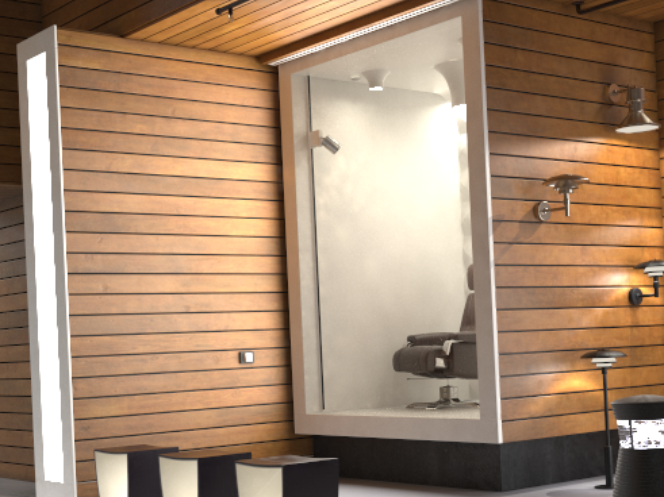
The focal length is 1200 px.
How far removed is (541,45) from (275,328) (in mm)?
2744

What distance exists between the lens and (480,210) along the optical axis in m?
7.23

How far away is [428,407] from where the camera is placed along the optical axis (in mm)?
8445

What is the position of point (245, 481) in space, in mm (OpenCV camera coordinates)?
(-439, 1182, 6002)

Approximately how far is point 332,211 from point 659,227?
2.33m

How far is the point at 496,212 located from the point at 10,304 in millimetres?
4224

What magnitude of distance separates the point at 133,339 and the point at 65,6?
2.55 meters

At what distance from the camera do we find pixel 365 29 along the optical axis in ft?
25.9

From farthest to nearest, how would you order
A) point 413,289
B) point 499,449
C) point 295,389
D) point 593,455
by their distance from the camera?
1. point 413,289
2. point 295,389
3. point 593,455
4. point 499,449

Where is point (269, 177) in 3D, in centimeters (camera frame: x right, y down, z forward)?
(-45, -51, 875)

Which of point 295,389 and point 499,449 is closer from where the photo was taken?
point 499,449

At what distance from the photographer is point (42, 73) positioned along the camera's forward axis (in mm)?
7910

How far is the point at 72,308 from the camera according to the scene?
25.1 feet

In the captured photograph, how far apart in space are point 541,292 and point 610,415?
3.33 feet

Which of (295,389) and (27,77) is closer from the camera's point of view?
(27,77)

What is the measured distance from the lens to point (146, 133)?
26.7 feet

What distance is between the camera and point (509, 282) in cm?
725

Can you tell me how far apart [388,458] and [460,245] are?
2220 millimetres

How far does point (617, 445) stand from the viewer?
26.4ft

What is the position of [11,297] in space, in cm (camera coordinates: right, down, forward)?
(-253, 39, 943)

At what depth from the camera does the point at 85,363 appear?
768 cm

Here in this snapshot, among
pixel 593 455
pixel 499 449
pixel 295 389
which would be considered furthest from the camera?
pixel 295 389

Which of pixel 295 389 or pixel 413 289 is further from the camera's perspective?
pixel 413 289
